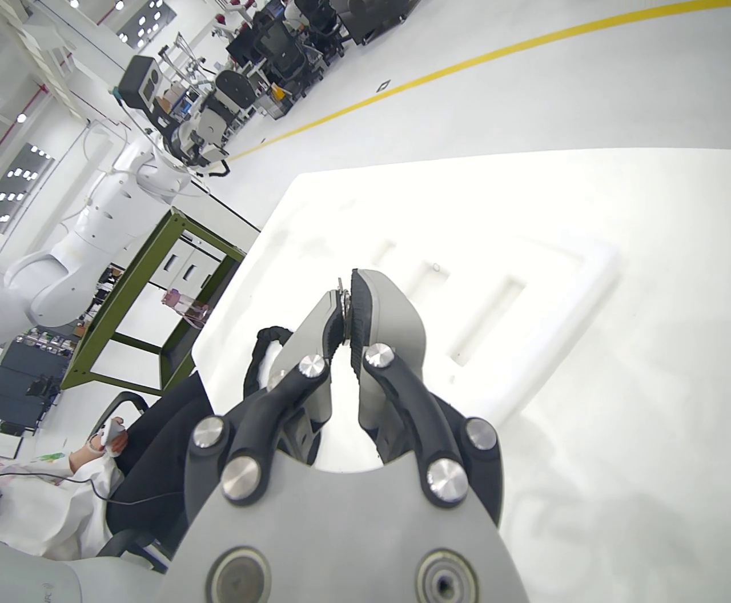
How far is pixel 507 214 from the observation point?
0.312m

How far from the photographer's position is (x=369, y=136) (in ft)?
6.504

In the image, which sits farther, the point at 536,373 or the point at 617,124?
the point at 617,124

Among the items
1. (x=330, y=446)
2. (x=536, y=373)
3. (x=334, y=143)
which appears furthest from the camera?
(x=334, y=143)

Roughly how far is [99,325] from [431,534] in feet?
3.912

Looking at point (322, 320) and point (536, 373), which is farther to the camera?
point (536, 373)

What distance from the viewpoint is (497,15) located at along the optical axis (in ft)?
5.456

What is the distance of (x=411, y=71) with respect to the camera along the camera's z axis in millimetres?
2035

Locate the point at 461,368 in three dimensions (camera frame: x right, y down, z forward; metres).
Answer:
(0.098, 0.071, 0.247)

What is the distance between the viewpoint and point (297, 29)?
3.334m

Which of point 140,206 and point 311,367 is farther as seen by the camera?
point 140,206

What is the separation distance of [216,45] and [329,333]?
615.1 centimetres

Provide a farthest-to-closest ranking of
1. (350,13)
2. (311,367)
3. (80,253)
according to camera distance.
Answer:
(350,13)
(80,253)
(311,367)

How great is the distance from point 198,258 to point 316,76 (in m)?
3.238

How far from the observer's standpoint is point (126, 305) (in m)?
0.911

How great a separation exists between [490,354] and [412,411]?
196 mm

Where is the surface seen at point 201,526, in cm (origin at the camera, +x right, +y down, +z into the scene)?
(-3.0, 4.6, 5.1)

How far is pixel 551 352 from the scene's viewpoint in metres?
0.208

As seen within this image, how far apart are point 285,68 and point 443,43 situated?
230.8cm

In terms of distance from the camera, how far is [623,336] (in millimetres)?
203

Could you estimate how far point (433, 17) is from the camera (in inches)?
88.96

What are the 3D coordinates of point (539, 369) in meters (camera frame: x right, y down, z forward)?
(0.150, 0.063, 0.211)

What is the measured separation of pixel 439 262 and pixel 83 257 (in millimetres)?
592
